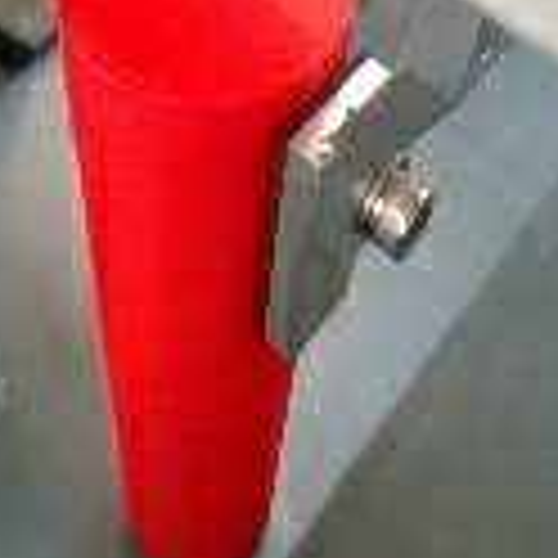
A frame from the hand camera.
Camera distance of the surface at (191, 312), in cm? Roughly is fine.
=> ~13 cm
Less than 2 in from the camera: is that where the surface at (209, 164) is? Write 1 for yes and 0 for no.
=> 0
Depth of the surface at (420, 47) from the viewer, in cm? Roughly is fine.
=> ~10 cm
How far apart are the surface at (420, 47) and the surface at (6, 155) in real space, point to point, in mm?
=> ~238 mm
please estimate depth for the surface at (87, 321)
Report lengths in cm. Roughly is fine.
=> ~26 cm
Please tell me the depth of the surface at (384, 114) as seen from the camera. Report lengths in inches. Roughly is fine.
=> ~4 in
